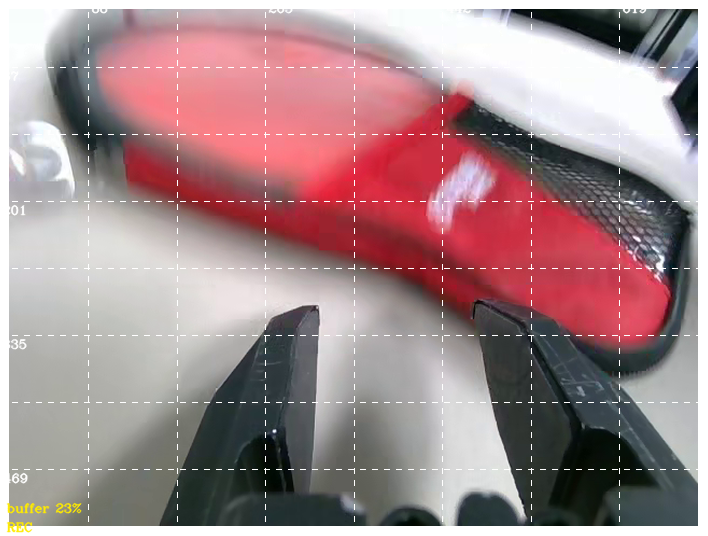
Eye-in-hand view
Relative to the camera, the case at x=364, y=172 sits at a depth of 0.151 m.
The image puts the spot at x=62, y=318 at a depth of 0.102 m.
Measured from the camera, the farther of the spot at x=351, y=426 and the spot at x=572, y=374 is the spot at x=351, y=426.
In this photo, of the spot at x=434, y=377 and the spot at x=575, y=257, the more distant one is the spot at x=575, y=257.
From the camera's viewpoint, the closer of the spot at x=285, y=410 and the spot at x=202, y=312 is the spot at x=285, y=410.
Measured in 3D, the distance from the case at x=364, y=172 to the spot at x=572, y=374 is 0.103 m.
